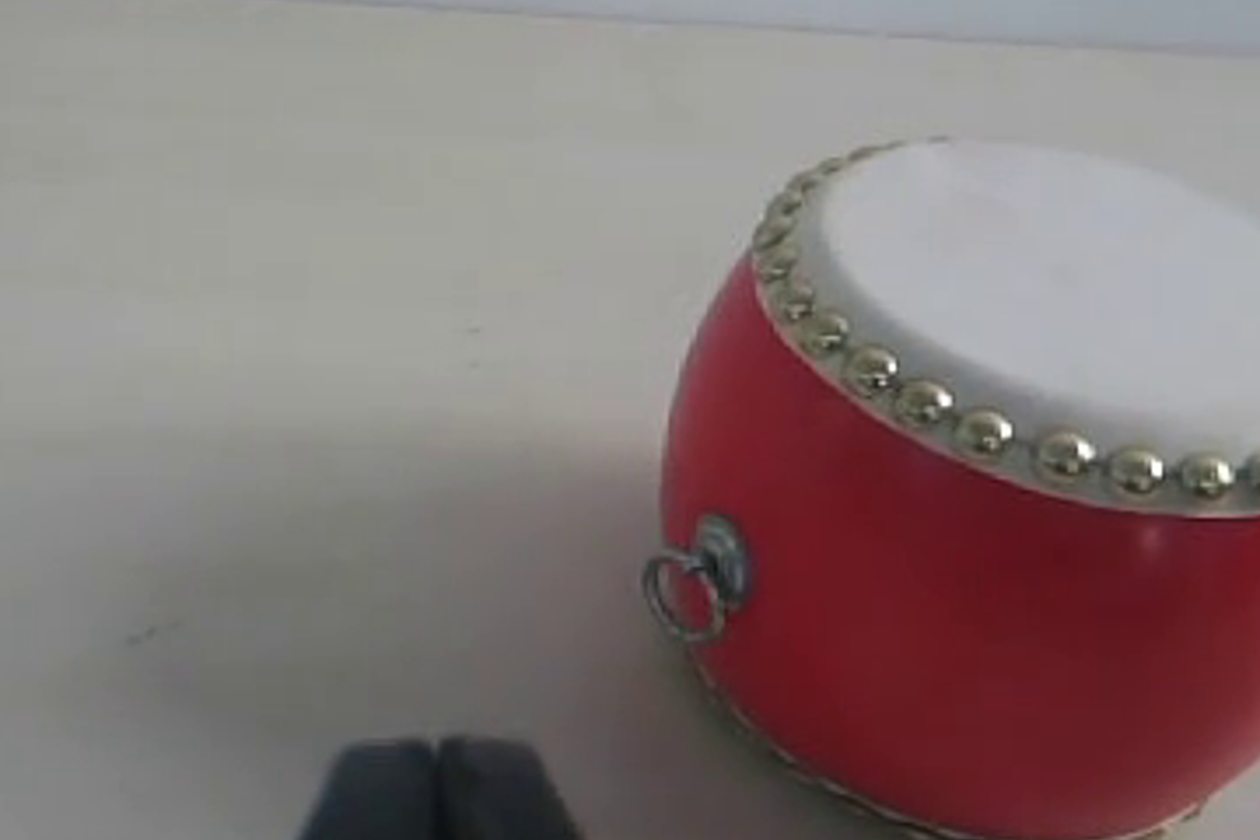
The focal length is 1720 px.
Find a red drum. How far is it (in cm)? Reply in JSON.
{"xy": [1034, 449], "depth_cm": 28.7}
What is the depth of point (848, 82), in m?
0.653
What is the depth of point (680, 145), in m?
0.595
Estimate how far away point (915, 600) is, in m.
0.302
